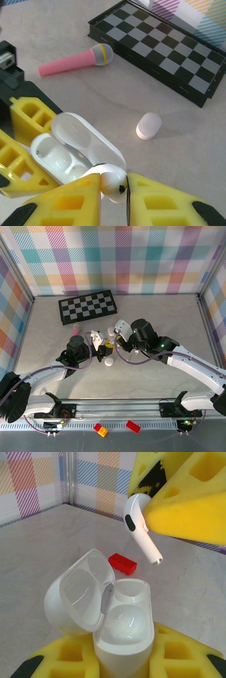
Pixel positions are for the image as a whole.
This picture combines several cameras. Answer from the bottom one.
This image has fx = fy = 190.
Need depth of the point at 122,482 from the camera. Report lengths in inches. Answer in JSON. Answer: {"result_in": 27.6}
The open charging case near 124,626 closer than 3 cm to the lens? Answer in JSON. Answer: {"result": false}
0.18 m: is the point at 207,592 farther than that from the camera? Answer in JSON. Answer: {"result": true}
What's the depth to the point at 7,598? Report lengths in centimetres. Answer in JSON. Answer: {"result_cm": 35.1}
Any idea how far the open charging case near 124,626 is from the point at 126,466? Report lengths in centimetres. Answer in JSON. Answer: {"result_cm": 71.1}
